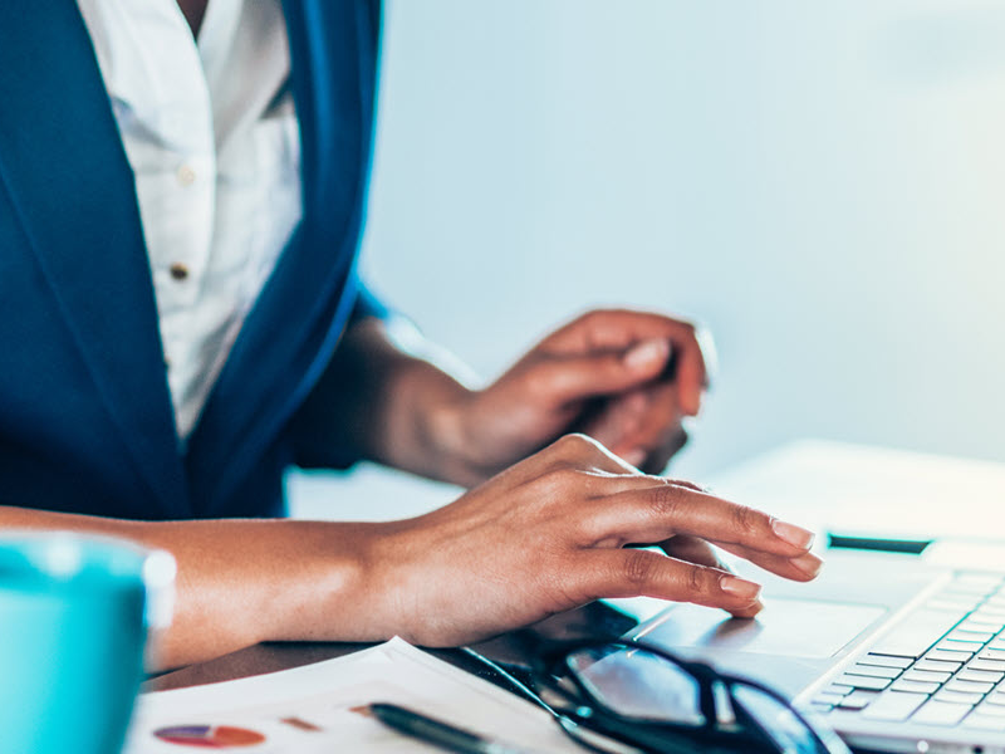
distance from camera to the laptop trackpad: 32.6in
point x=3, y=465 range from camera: 38.3in
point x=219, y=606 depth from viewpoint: 29.8in
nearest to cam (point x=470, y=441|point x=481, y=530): Point x=481, y=530
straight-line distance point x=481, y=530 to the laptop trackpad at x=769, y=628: 5.2in
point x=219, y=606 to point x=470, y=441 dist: 14.4in
